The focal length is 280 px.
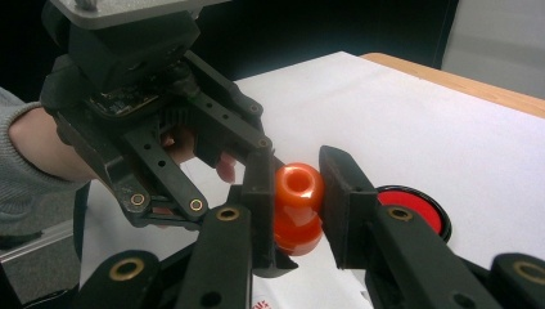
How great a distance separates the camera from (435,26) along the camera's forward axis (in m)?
1.180

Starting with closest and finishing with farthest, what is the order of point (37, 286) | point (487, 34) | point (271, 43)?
point (271, 43)
point (37, 286)
point (487, 34)

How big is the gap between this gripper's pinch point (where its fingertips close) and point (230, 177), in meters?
0.069

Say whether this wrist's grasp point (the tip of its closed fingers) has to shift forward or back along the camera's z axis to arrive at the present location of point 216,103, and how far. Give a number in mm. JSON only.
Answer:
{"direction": "forward", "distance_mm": 30}

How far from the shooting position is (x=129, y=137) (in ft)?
0.389

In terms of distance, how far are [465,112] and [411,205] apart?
20.8 cm

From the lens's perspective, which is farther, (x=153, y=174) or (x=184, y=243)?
(x=184, y=243)

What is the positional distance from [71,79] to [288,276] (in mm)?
177

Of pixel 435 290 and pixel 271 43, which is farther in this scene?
pixel 271 43

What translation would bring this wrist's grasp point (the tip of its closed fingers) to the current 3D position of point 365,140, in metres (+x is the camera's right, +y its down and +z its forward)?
(0.101, -0.022, 0.217)

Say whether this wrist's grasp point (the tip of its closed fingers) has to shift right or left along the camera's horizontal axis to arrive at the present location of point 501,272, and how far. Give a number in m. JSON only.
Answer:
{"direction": "right", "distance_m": 0.034}

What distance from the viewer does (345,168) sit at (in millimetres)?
80

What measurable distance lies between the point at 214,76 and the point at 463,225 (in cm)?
22.1

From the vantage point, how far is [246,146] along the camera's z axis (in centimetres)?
14.1

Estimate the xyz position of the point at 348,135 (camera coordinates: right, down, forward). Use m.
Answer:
(0.094, -0.022, 0.341)

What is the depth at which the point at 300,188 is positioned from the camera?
3.37 inches

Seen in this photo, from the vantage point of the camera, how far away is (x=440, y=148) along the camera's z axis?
11.92 inches

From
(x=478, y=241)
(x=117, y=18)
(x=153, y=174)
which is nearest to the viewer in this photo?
(x=117, y=18)

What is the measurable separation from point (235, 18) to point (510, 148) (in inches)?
22.94

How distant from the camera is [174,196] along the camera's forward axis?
11.2cm

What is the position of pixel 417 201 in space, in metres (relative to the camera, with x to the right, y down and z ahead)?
(0.120, 0.039, 0.231)

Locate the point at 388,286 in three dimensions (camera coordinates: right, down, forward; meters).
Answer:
(0.026, 0.029, 0.061)

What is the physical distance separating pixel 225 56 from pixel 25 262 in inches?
46.83

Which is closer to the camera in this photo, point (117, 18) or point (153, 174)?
point (117, 18)

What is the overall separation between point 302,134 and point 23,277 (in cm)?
129.6

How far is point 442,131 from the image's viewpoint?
0.327 meters

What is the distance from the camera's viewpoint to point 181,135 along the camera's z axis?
16.9 cm
